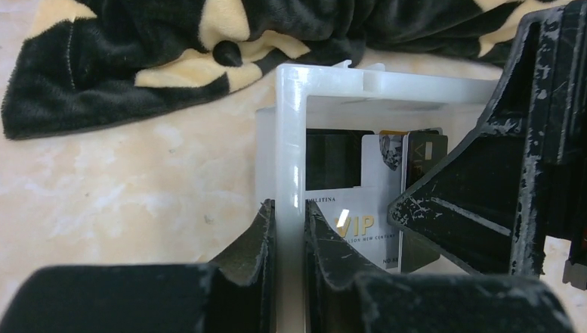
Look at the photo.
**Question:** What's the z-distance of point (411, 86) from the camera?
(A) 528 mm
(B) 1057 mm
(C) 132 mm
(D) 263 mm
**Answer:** (C) 132 mm

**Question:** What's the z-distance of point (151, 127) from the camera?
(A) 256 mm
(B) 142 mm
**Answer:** (A) 256 mm

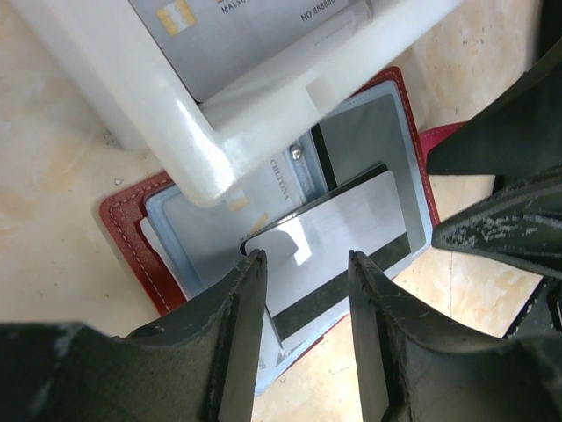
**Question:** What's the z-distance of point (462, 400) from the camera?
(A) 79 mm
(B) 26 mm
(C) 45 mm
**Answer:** (C) 45 mm

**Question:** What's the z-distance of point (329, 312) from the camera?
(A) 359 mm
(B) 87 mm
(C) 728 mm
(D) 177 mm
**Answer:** (D) 177 mm

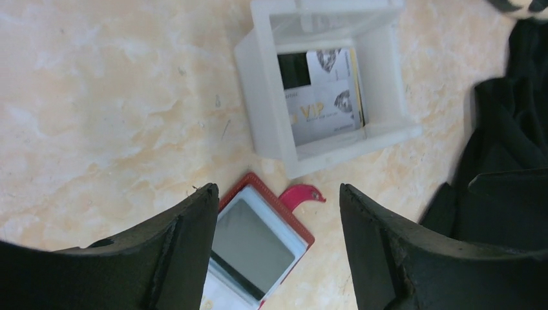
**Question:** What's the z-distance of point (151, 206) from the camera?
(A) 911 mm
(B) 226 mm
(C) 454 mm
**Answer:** (B) 226 mm

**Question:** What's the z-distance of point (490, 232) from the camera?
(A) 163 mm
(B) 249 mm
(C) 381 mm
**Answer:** (C) 381 mm

